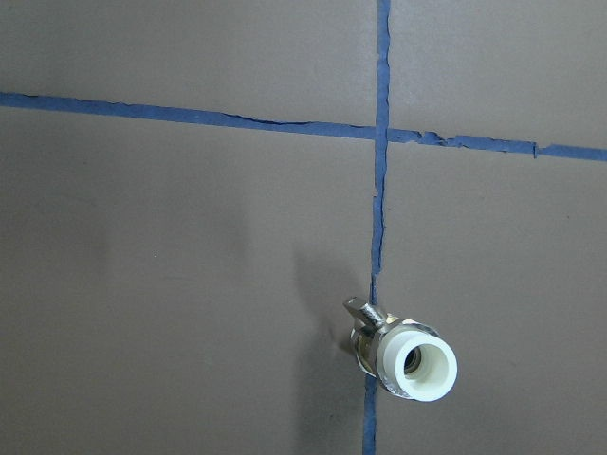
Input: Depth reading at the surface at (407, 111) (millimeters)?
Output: about 334 mm
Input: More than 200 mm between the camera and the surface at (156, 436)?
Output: yes
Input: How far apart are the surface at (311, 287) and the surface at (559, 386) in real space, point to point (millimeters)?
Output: about 203 mm
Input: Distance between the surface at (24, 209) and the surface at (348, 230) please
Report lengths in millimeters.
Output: about 220 mm
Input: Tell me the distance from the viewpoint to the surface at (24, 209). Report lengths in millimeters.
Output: about 291 mm
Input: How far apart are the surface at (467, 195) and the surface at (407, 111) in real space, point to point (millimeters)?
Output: about 78 mm
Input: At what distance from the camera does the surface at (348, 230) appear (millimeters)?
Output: about 320 mm
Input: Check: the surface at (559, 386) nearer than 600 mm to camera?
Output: yes
